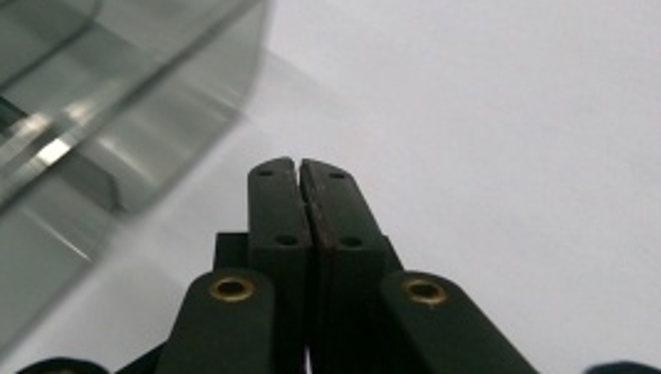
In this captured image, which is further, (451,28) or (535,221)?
(451,28)

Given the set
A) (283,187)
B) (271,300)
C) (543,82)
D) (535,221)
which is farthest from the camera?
(543,82)

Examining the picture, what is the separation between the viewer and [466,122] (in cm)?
18.3

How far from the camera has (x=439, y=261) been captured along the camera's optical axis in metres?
0.151

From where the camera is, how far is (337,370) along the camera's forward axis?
77 millimetres

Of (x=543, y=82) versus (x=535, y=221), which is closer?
(x=535, y=221)

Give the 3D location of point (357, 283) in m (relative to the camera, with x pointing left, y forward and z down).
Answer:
(-0.003, 0.074, 0.013)

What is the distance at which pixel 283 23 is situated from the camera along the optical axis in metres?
0.191

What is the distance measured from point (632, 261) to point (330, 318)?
0.124 metres

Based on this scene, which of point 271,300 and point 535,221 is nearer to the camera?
point 271,300

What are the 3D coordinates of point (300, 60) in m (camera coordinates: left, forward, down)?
(0.011, 0.183, -0.043)

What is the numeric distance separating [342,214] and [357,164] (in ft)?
0.265

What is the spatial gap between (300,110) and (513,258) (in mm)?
75

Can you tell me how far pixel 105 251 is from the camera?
12.9 cm

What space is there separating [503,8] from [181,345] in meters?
0.208

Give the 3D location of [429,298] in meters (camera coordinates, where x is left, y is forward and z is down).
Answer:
(-0.012, 0.069, 0.014)

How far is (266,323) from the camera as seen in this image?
6.0cm

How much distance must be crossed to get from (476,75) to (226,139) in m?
0.094

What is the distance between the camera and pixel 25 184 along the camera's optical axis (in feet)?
0.277

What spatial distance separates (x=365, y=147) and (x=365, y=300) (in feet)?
0.319

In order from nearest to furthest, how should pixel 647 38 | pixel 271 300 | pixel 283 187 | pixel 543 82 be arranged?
pixel 271 300, pixel 283 187, pixel 543 82, pixel 647 38

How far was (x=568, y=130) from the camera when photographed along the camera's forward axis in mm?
191

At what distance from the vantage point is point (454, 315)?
66mm
